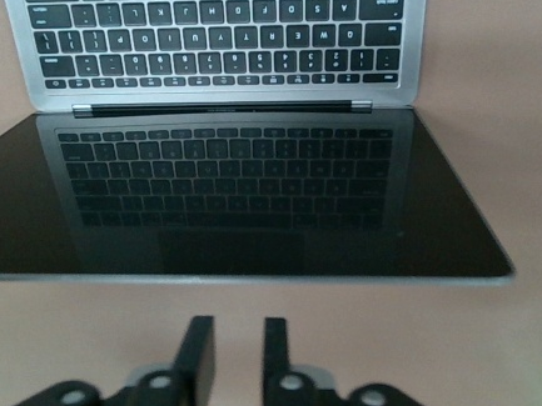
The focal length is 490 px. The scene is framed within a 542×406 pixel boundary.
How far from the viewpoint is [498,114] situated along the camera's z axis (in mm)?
375

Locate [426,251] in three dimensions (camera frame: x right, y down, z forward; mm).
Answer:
(68, 21, 212)

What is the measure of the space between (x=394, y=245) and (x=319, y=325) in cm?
28.8

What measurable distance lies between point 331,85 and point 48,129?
213mm

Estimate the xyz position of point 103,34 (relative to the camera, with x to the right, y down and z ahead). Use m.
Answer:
(-0.125, -0.126, 0.352)

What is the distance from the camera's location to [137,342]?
0.510 metres

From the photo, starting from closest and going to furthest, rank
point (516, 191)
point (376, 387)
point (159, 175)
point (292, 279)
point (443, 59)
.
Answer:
point (376, 387)
point (292, 279)
point (159, 175)
point (443, 59)
point (516, 191)

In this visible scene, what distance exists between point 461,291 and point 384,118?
0.667 feet

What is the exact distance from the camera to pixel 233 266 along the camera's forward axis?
0.683ft

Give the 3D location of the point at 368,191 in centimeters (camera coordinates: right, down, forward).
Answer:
(5.3, -0.6, 26.2)

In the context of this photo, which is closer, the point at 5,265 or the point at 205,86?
the point at 5,265

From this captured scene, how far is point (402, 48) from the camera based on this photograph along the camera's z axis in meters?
0.348

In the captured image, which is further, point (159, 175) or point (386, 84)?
point (386, 84)

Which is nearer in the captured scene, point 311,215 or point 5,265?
point 5,265

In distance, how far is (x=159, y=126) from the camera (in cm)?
35.5

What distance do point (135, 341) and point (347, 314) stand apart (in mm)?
218

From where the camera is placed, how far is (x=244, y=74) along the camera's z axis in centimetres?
36.3

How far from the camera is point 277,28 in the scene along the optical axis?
1.128 ft

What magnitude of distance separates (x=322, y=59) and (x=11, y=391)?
19.58 inches

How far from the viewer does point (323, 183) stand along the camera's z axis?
0.895 ft

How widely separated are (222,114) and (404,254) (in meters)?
0.209

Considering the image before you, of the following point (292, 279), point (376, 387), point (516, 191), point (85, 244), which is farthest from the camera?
point (516, 191)

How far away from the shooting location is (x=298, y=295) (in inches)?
18.54
